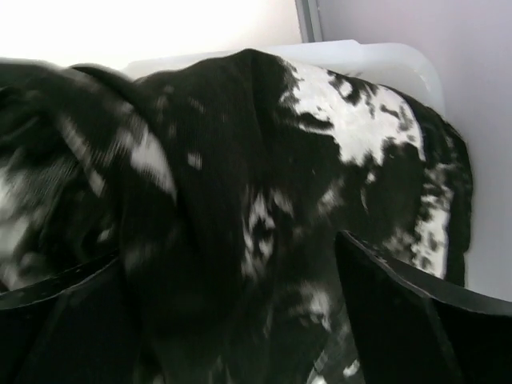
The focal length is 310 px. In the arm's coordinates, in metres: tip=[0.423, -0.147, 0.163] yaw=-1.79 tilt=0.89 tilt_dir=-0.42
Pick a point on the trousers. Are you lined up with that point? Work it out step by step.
Trousers: pixel (264, 160)
Going straight down, the gripper lands at: (248, 237)
Gap right in the image ≈ 0.007 m
Gap up in the image ≈ 0.036 m
Image right, in the arm's axes = (cos(yaw), sin(yaw)) = (cos(-1.79), sin(-1.79)) = (-0.217, -0.976)
Image up, in the arm's axes = (-sin(yaw), cos(yaw)) = (0.976, -0.217)
Move = gap right × image right + gap up × image up = 0.007 × (-0.217, -0.976) + 0.036 × (0.976, -0.217) = (0.034, -0.015) m
New position = tip + move = (0.423, -0.147) + (0.034, -0.015) = (0.457, -0.162) m
Distance to move = √(0.034² + (-0.015)²) = 0.037 m
Lined up (within 0.02 m)? 0.037 ≥ 0.02, so no
